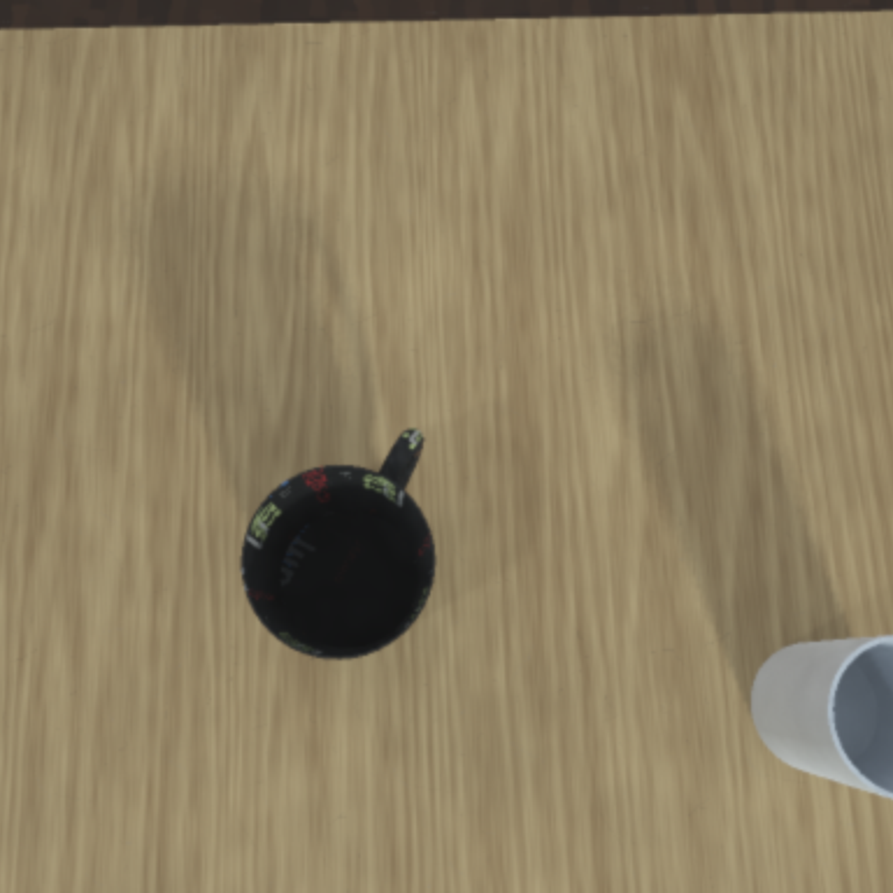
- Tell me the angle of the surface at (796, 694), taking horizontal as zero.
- 89°.
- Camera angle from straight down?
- 13°.
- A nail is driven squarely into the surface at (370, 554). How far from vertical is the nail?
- 0°.
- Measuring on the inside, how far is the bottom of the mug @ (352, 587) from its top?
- 91 mm.
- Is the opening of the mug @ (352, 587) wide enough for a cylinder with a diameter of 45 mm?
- Yes.
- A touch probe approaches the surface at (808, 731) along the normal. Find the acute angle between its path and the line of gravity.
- 89°.
